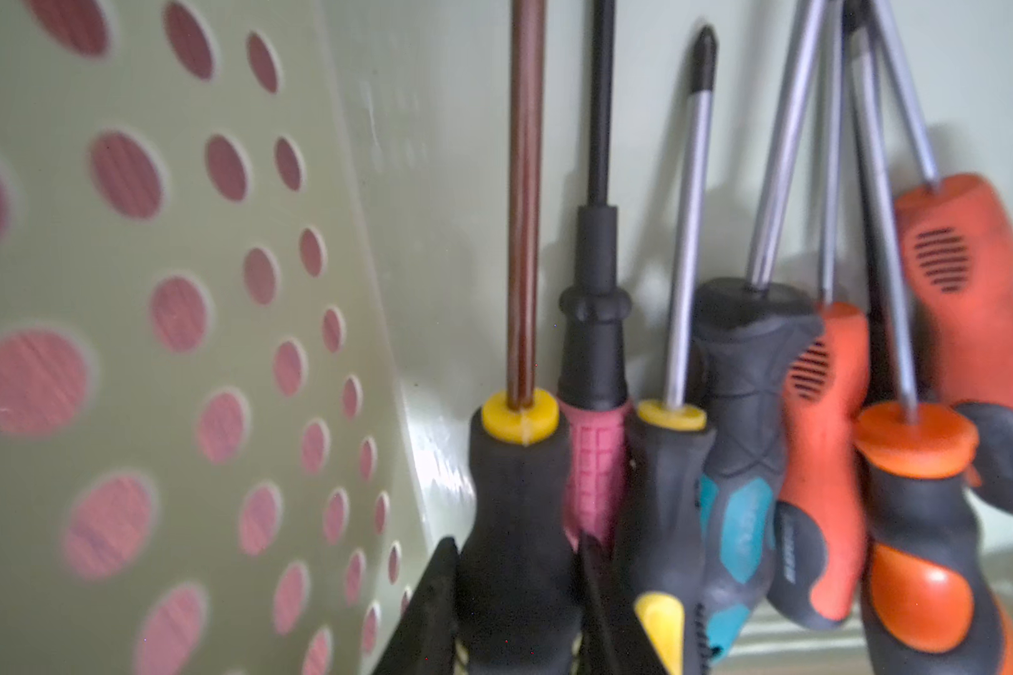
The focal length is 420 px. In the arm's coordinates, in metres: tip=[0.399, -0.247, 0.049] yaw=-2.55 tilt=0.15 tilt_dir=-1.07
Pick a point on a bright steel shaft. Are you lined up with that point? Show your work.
Bright steel shaft: pixel (864, 91)
Going straight down, the gripper lands at: (523, 544)
Gap right in the picture ≈ 0.074 m
Gap up in the picture ≈ 0.091 m
Picture right, in the arm's axes = (cos(yaw), sin(yaw)) = (cos(-2.55), sin(-2.55)) = (-0.830, -0.558)
Picture up, in the arm's axes = (-sin(yaw), cos(yaw)) = (0.558, -0.830)
Move = gap right · picture right + gap up · picture up = 0.074 · (-0.830, -0.558) + 0.091 · (0.558, -0.830) = (-0.011, -0.117) m
New position = tip + move = (0.399, -0.247) + (-0.011, -0.117) = (0.388, -0.364) m
Distance to move = √((-0.011)² + (-0.117)²) = 0.118 m
Lined up (within 0.02 m)? 0.118 ≥ 0.02, so no
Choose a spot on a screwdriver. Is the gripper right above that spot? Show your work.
Screwdriver: pixel (657, 541)
Going straight down, the gripper lands at: (523, 544)
Gap right in the picture ≈ 0.028 m
Gap up in the picture ≈ 0.006 m
Picture right, in the arm's axes = (cos(yaw), sin(yaw)) = (cos(-2.55), sin(-2.55)) = (-0.830, -0.558)
Picture up, in the arm's axes = (-sin(yaw), cos(yaw)) = (0.558, -0.830)
Move = gap right · picture right + gap up · picture up = 0.028 · (-0.830, -0.558) + 0.006 · (0.558, -0.830) = (-0.020, -0.021) m
New position = tip + move = (0.399, -0.247) + (-0.020, -0.021) = (0.379, -0.268) m
Distance to move = √((-0.020)² + (-0.021)²) = 0.029 m
Lined up (within 0.02 m)? 0.029 ≥ 0.02, so no
